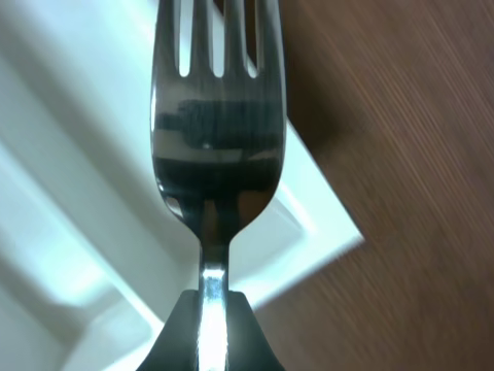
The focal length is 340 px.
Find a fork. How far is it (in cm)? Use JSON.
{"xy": [218, 114], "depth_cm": 8.3}
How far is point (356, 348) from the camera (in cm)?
25.2
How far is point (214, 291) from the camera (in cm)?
8.4
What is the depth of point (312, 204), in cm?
17.9
